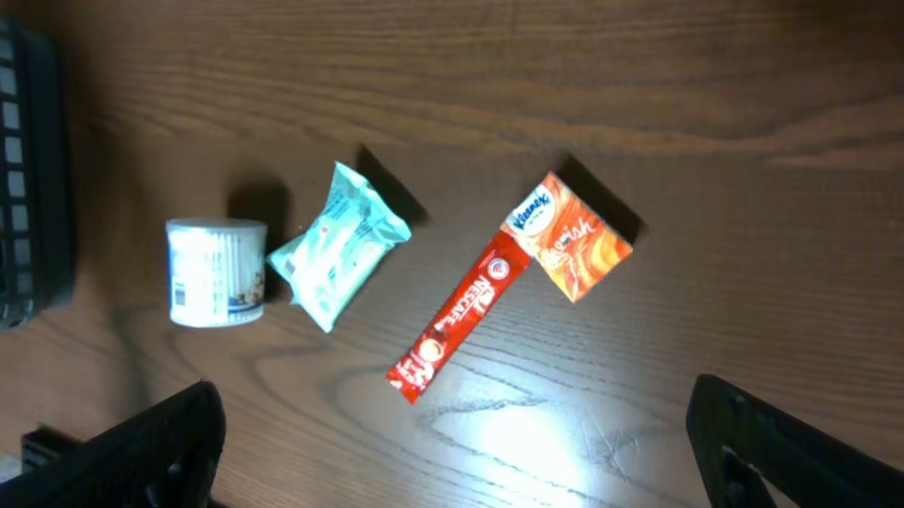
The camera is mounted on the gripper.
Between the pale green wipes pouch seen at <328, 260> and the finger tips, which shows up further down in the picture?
the finger tips

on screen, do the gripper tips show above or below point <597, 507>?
above

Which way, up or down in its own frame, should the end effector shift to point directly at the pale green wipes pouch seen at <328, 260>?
down

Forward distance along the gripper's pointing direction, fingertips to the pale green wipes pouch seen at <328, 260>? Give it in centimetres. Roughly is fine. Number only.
26

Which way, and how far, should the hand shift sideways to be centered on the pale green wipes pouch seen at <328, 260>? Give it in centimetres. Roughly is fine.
10 to the left

